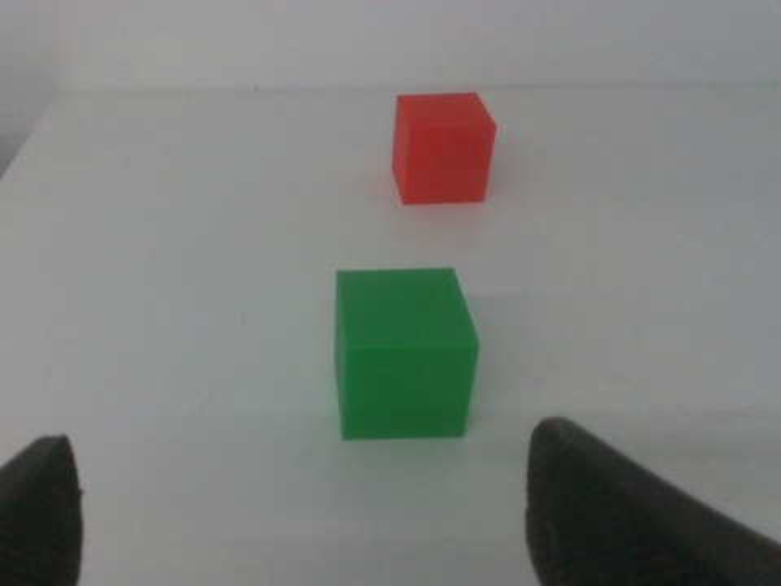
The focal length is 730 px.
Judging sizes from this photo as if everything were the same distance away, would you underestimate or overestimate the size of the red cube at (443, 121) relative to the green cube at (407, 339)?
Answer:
Underestimate.
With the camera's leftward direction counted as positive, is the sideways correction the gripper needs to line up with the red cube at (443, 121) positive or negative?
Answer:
Negative.
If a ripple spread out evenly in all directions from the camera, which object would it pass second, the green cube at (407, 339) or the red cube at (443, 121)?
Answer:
The red cube.
